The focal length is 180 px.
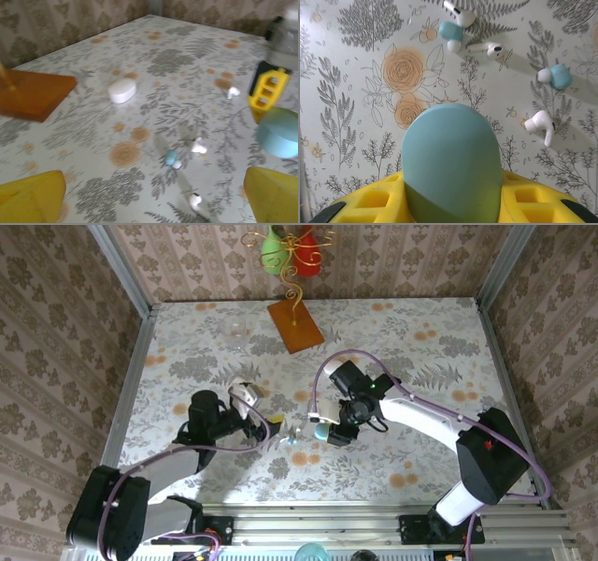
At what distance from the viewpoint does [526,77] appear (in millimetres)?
164

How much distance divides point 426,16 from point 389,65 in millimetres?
58

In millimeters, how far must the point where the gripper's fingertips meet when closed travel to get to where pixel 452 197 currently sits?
24

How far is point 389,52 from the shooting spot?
0.172 meters

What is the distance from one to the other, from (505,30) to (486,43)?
2.2 cm

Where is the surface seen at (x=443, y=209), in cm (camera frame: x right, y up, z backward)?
(-0.3, -3.8, -7.0)

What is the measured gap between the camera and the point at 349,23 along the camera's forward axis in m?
0.174

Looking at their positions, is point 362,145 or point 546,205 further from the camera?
point 362,145

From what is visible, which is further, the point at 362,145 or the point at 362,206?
the point at 362,145

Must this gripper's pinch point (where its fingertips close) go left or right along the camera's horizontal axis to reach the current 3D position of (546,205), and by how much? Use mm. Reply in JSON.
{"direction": "right", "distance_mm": 30}

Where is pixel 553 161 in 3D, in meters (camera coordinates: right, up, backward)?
(0.093, -0.045, -0.163)

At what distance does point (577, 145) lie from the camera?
161mm

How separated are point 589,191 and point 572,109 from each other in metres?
0.075

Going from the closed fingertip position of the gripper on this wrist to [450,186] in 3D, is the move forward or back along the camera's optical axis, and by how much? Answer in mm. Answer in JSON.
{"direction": "back", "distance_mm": 24}

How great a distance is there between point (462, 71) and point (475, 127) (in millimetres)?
108

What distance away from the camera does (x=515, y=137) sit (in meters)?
0.165

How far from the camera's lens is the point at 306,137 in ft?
0.581

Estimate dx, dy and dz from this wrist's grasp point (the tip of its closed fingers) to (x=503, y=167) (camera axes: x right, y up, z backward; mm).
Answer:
(48, -16, -73)

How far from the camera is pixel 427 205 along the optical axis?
0.072 metres

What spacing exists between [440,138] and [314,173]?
17.6cm

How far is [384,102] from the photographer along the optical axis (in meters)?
0.172

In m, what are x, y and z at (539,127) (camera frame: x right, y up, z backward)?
(0.075, -0.014, -0.152)

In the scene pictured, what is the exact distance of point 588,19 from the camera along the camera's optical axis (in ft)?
0.526

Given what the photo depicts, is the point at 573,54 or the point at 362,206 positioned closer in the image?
the point at 362,206

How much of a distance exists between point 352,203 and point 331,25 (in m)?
0.181
